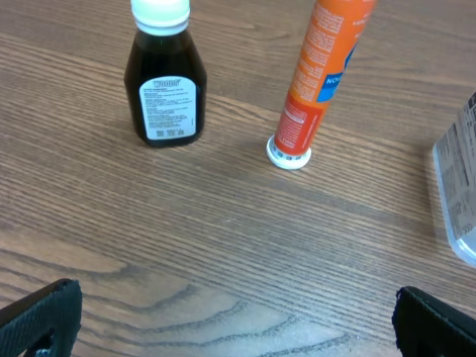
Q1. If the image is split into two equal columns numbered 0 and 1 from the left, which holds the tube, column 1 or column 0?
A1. column 1

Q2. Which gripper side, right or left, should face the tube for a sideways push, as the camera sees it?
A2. right

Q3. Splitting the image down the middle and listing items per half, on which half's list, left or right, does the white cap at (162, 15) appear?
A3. left

